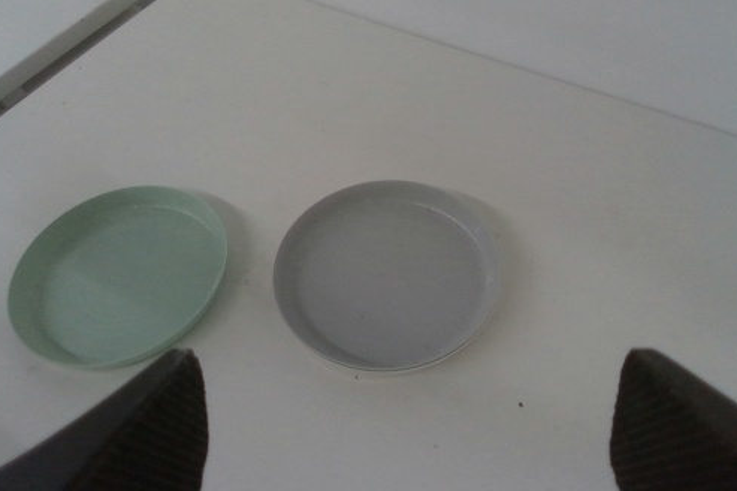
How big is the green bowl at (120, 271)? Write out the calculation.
Real span ~ 18.1 cm
Opposite edges: (14, 276), (221, 276)
Span in the image = 221 - 14 = 207 px
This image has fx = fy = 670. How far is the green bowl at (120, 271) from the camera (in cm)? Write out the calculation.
Depth = focal length * real span / span in the image = 670 * 18.1 / 207 = 58.6 cm
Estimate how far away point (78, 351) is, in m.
0.538
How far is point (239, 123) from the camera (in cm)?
70.7
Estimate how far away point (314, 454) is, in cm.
46.8
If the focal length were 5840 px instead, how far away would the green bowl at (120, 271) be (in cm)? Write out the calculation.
Depth = focal length * real span / span in the image = 5840 * 18.1 / 207 = 510.6 cm
